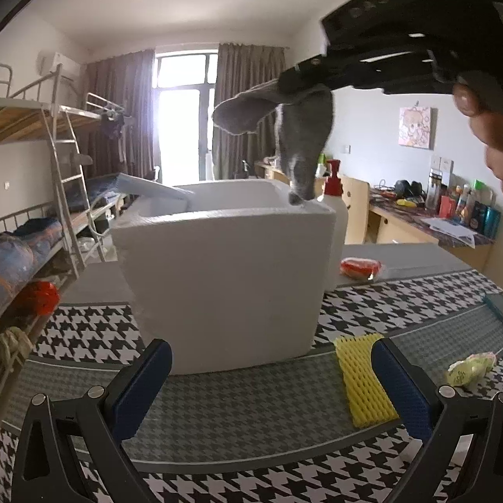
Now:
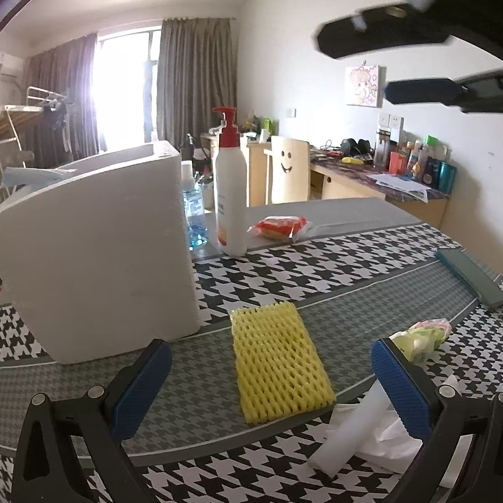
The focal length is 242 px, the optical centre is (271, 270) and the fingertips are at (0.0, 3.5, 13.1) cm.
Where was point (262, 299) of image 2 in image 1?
[355, 330]
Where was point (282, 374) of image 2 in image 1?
[380, 388]
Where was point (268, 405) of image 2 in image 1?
[374, 411]
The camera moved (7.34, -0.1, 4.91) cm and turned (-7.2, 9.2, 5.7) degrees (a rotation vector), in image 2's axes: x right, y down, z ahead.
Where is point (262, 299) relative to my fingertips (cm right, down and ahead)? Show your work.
In image 1: (355, 330)
Lens distortion: too large to triangulate
Depth ≈ 26.1 cm
Right of the camera = (x - centre x) * depth / focal length = (262 - 271) * 26.1 / 242 = -1.0 cm
Down from the camera = (y - centre y) * depth / focal length = (299 - 270) * 26.1 / 242 = 3.1 cm
From the fingertips = (right, down, depth) - fingertips = (-1.0, 3.1, 26.1) - (0.0, 3.5, 13.1) = (-1.0, -0.4, 13.0) cm
Would the fingertips close on that exact spot? no
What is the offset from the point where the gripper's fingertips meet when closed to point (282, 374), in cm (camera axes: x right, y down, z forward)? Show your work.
In image 1: (380, 388)
Lens distortion: too large to triangulate
Depth ≈ 17.3 cm
Right of the camera ≈ 0.8 cm
Down from the camera ≈ 8.0 cm
From the fingertips = (right, down, depth) - fingertips = (0.8, 8.0, 17.3) - (0.0, 3.5, 13.1) = (0.8, 4.5, 4.2) cm
Would the fingertips close on that exact spot? no
